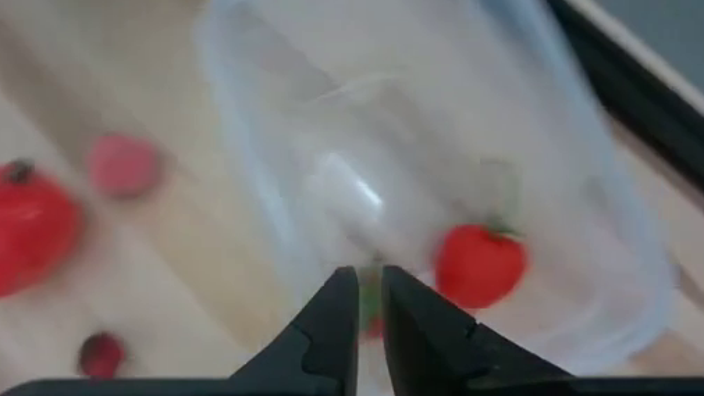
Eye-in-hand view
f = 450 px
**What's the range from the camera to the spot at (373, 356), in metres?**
0.227

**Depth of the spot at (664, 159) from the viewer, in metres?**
0.258

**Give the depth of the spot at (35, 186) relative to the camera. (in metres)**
0.192

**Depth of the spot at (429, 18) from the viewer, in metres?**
0.260

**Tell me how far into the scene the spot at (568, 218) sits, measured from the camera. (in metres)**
0.247

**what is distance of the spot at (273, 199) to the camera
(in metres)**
0.237

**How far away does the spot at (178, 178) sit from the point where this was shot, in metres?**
0.235

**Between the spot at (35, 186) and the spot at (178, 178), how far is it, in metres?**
0.066

